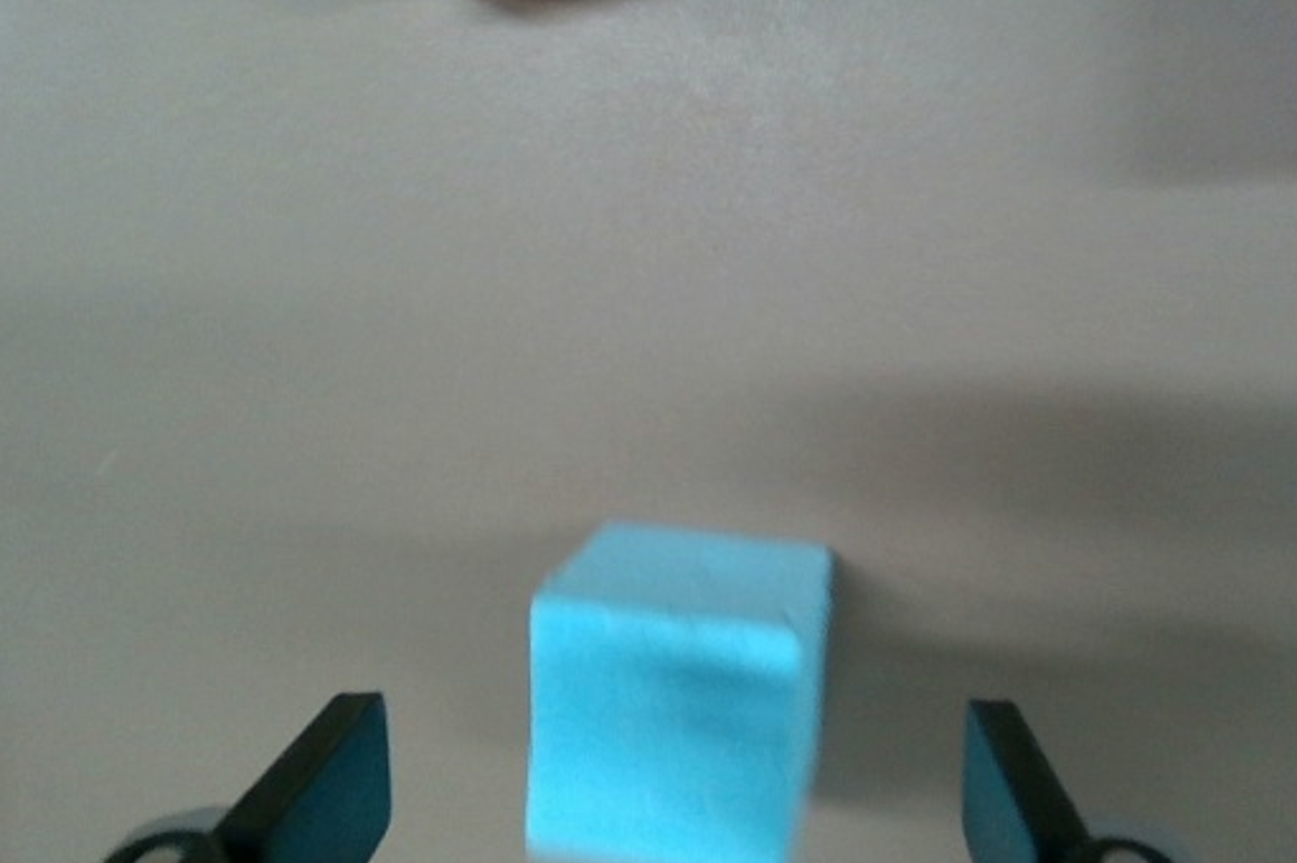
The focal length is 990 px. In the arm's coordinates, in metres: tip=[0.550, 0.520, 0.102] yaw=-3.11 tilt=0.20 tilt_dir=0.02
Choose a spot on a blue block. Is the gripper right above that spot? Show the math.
Blue block: pixel (676, 706)
Going straight down, the gripper lands at: (750, 601)
Gap right in the picture ≈ -0.015 m
Gap up in the picture ≈ -0.022 m
Picture right, in the arm's axes = (cos(yaw), sin(yaw)) = (cos(-3.11), sin(-3.11)) = (-1.000, -0.032)
Picture up, in the arm's axes = (-sin(yaw), cos(yaw)) = (0.032, -1.000)
Move = gap right × picture right + gap up × picture up = -0.015 × (-1.000, -0.032) + (-0.022) × (0.032, -1.000) = (0.014, 0.022) m
Goal = tip + move = (0.550, 0.520) + (0.014, 0.022) = (0.564, 0.542) m
Length of the move = √(0.014² + 0.022²) = 0.026 m
Lined up (within 0.02 m)? 0.026 ≥ 0.02, so no
